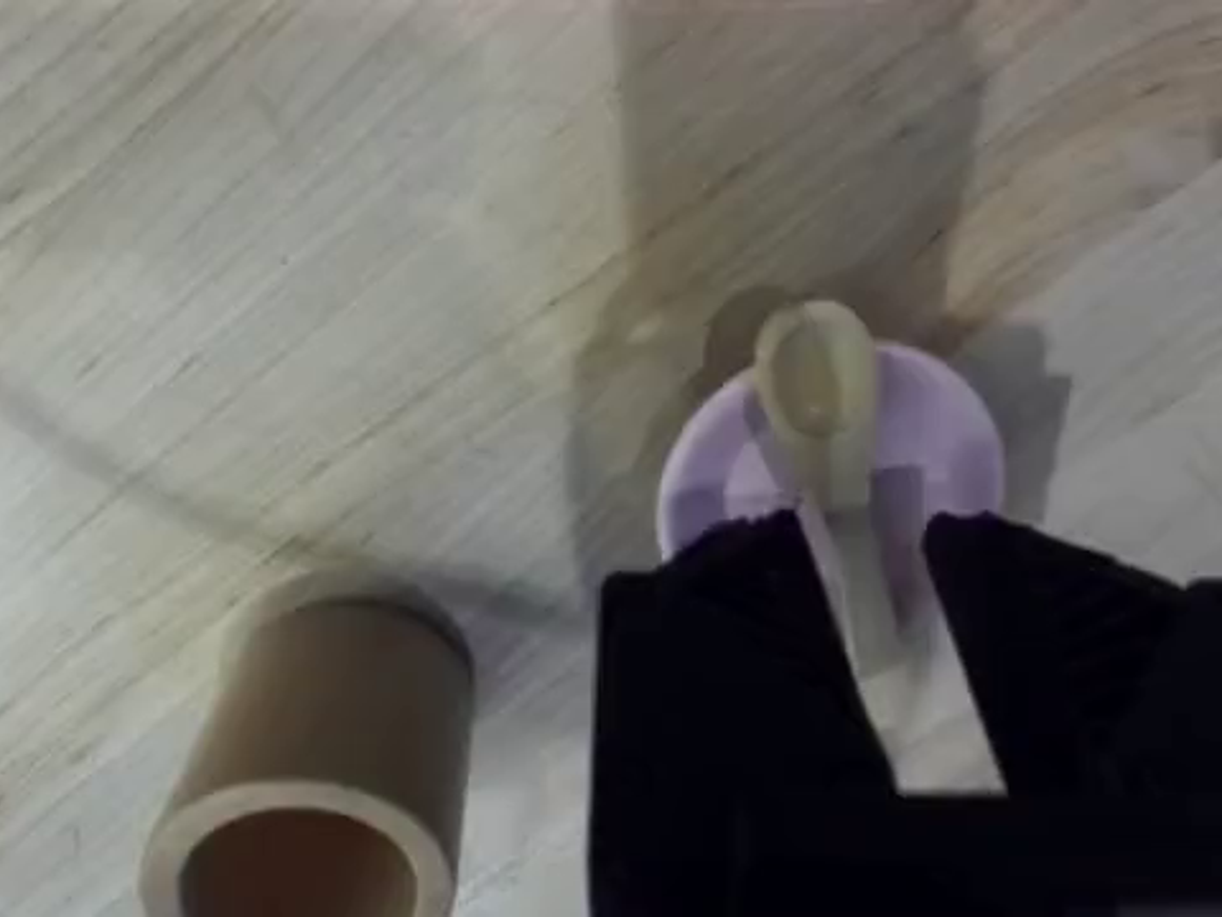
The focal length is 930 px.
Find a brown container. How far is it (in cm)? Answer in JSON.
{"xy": [370, 816], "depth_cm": 17.0}
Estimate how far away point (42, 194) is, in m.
0.172
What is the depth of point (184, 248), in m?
0.179
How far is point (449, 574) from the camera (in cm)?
21.6
